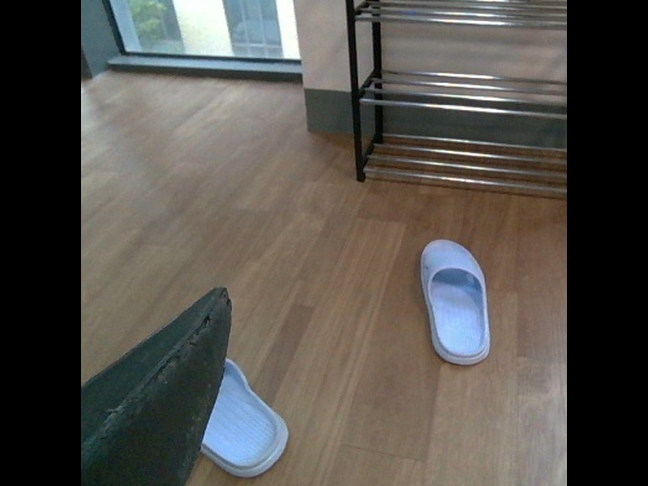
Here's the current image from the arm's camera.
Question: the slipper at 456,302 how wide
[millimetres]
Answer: 101mm, roughly.

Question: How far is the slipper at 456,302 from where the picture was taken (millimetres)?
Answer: 805mm.

